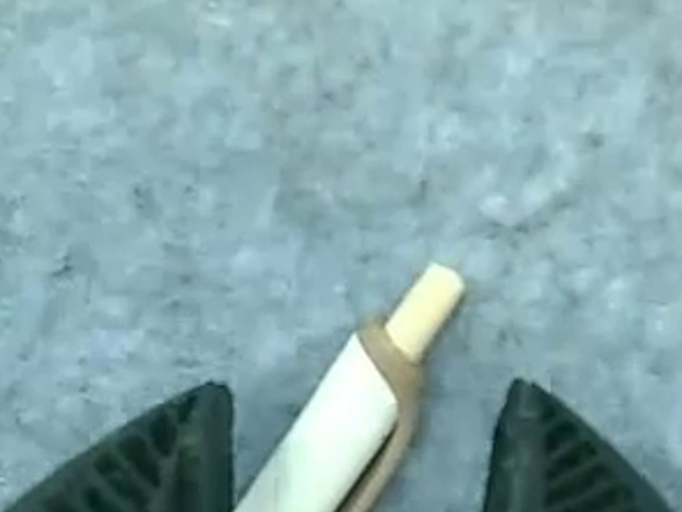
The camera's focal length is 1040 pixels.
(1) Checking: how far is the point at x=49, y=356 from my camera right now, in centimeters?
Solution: 14.2cm.
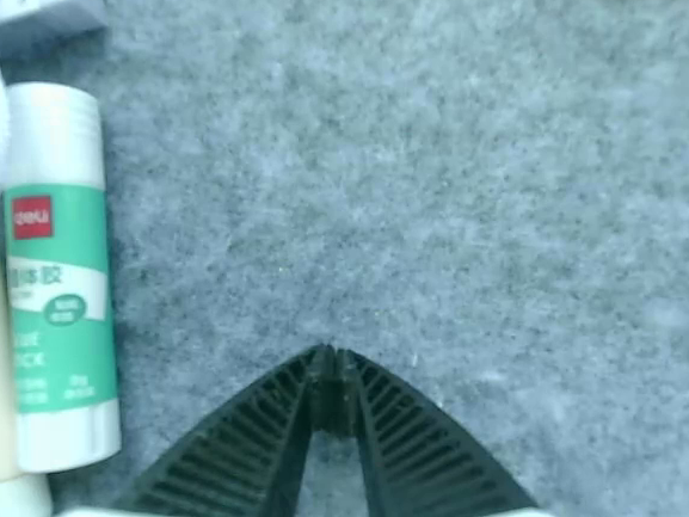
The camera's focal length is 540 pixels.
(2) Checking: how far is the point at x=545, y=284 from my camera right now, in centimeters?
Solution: 12.1cm.
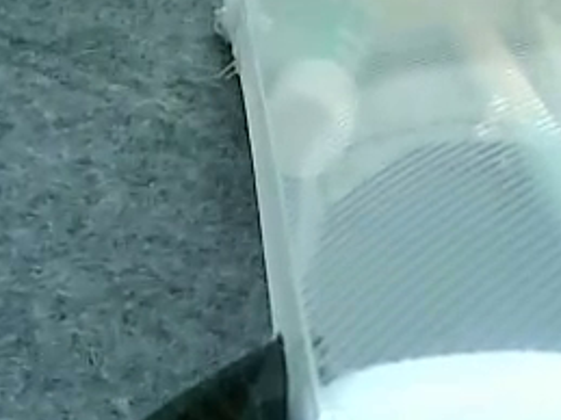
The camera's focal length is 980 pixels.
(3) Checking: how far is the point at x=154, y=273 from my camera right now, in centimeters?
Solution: 28.4cm.
